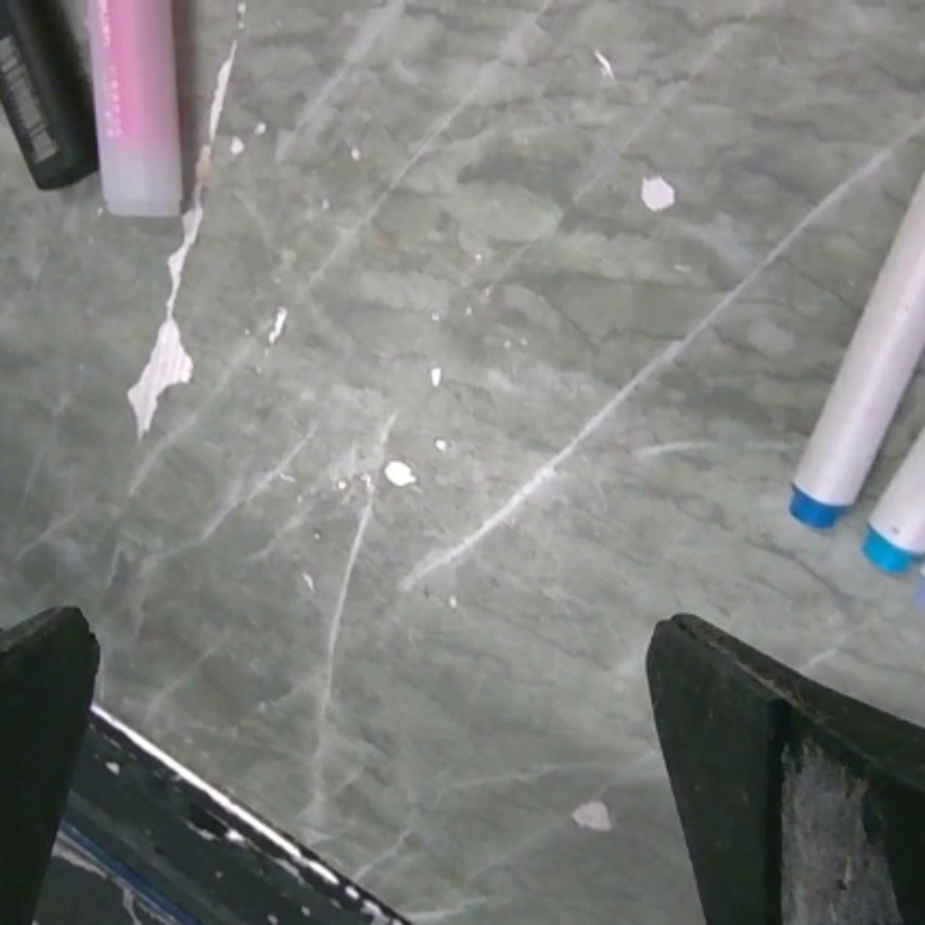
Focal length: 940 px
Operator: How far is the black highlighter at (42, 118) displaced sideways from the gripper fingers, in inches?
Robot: It's 4 in left.
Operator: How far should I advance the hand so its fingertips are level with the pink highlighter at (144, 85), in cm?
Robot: About 16 cm, forward only.
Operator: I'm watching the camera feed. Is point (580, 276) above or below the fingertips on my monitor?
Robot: Point (580, 276) appears above the fingertips in the photo.
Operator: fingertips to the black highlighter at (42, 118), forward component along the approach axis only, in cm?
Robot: About 17 cm.
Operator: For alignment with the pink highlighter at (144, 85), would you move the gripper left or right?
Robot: Going by the photo, left.
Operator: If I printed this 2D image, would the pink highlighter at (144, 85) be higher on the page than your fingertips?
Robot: Yes.
